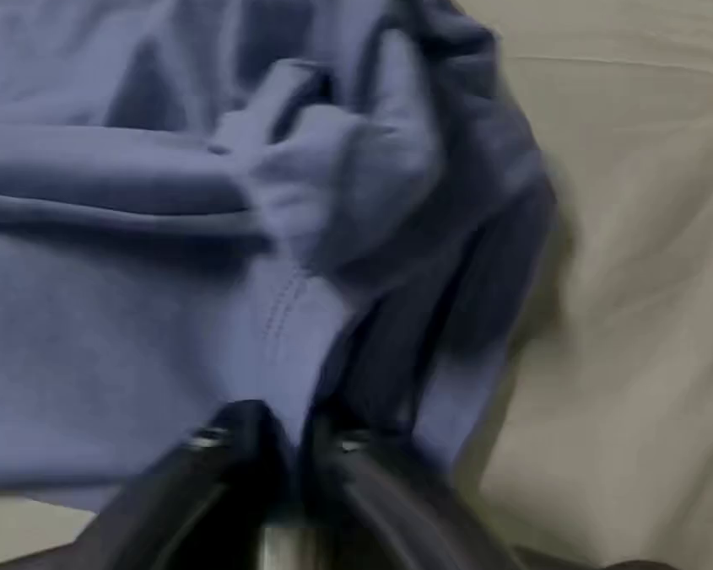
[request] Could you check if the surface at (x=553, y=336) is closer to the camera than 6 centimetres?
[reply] nope
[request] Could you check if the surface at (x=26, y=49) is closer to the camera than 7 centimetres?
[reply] nope
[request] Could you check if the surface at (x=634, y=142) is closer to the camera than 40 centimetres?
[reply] yep
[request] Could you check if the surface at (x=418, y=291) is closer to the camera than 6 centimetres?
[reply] nope
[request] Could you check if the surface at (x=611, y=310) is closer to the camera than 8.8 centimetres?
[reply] nope
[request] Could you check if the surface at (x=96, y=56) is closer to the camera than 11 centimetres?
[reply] nope
